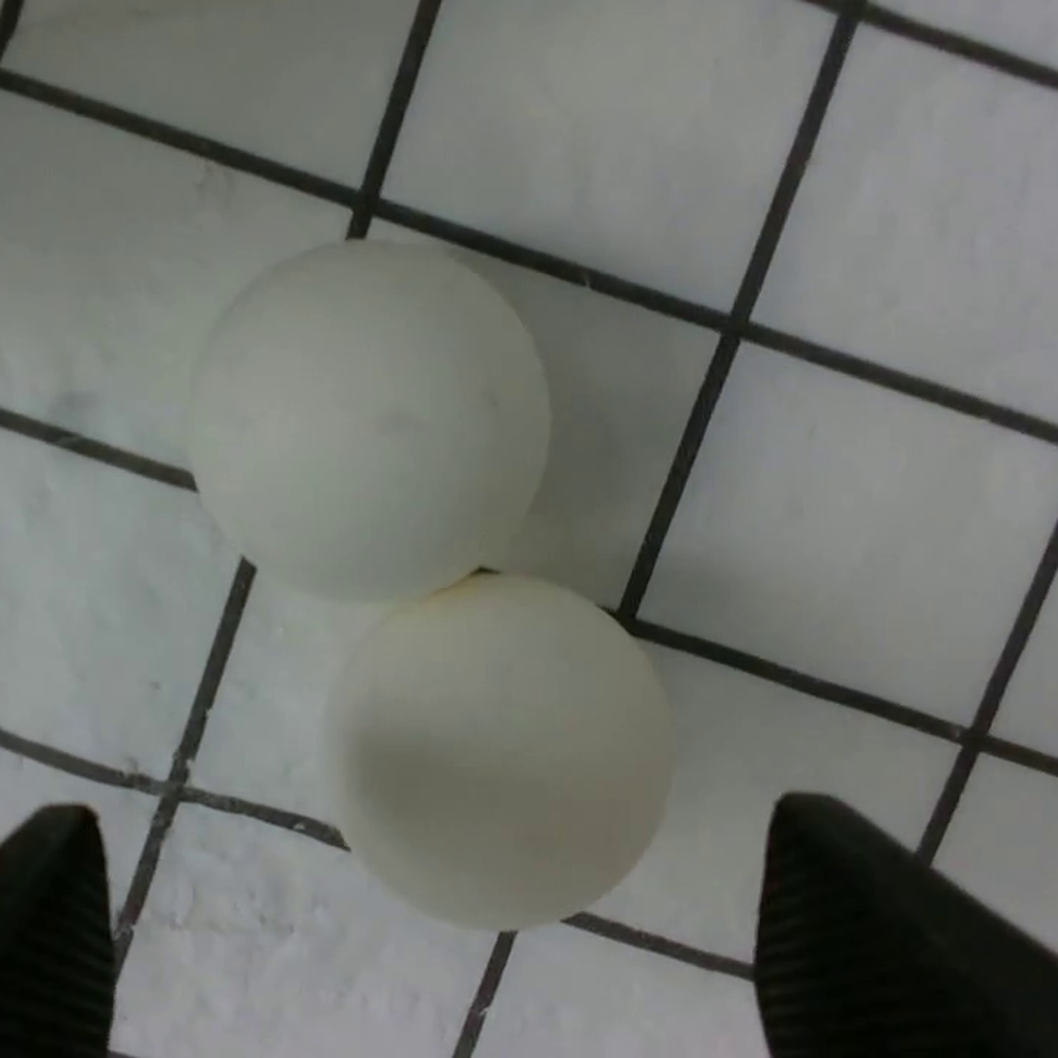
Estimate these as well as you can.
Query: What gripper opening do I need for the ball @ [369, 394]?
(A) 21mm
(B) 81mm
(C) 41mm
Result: C
